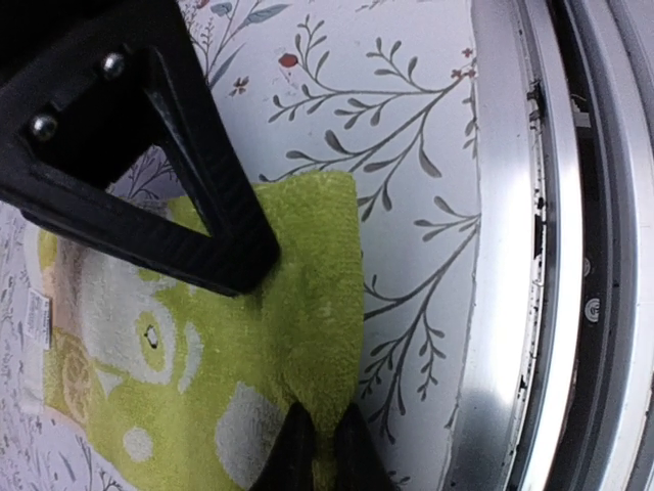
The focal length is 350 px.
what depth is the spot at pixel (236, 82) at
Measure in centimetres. 14.6 cm.
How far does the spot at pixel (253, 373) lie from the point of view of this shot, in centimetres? 10.0 cm.
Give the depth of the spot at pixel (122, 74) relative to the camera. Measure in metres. 0.068 m.
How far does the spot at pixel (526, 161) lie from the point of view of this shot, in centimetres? 10.2 cm.
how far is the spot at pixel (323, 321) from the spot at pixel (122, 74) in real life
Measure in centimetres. 8.3 cm.
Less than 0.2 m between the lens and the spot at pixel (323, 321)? Yes.
